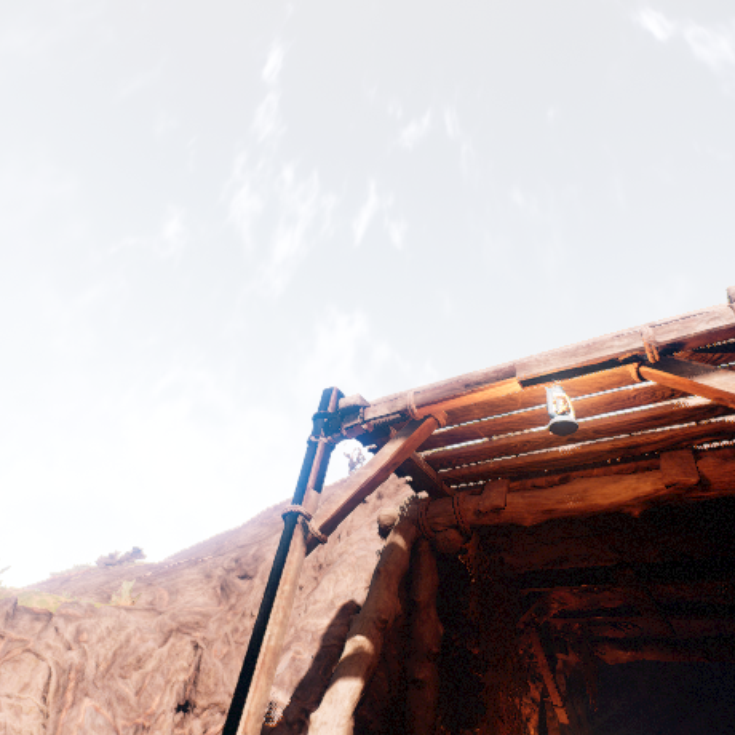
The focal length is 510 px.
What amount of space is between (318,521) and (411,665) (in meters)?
2.51

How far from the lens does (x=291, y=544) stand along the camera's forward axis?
17.0 ft

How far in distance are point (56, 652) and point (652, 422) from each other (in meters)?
6.88

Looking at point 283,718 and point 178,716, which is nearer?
point 283,718

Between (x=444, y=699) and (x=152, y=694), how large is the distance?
12.8 feet

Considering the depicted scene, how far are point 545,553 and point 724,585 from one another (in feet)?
8.92

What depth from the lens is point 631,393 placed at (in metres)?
5.24

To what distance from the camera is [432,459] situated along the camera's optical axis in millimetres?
6695

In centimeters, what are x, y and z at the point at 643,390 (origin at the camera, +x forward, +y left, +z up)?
(519, -275, -24)

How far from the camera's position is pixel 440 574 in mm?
7767

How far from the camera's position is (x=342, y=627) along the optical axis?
6.06 meters

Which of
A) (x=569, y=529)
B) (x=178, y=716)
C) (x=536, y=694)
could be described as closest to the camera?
(x=178, y=716)

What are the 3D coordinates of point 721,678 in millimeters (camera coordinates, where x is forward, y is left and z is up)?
(12776, -8541, -7539)

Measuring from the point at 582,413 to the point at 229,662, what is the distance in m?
5.44

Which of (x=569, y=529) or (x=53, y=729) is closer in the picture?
(x=53, y=729)

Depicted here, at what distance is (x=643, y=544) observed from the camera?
729 centimetres

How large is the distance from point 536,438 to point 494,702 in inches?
159

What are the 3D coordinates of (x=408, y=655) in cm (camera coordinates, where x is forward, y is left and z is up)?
(649, -50, -361)

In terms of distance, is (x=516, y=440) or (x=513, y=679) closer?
(x=516, y=440)

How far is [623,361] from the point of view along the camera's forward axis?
174 inches

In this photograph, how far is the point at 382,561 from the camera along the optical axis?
21.8 feet

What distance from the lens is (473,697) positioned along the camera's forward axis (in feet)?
26.6

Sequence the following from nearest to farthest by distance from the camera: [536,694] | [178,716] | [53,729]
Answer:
1. [53,729]
2. [178,716]
3. [536,694]
